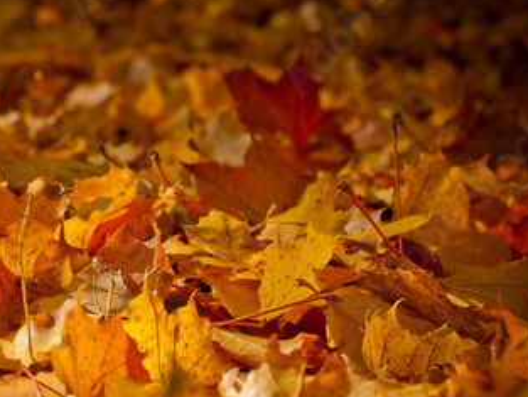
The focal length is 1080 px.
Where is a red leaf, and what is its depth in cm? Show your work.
Position in the image: (279, 103)
Opposite edges: (226, 81), (326, 117)
Span in the image = sqrt((326 - 226)^2 + (117 - 81)^2) = 106 px
Real span: about 10.7 cm
Depth = focal length * real span / span in the image = 1080 * 10.7 / 106 = 109.0 cm
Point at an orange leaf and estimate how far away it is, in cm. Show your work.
Position in the image: (96, 357)
Opposite edges: (64, 325), (147, 380)
Span in the image = sqrt((147 - 64)^2 + (380 - 325)^2) = 100 px
Real span: about 5.5 cm
Depth = focal length * real span / span in the image = 1080 * 5.5 / 100 = 59.4 cm
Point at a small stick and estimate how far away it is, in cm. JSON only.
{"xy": [26, 303], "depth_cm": 62.8}
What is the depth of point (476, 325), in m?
0.659
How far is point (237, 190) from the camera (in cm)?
81.5
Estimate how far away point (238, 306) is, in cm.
67.4
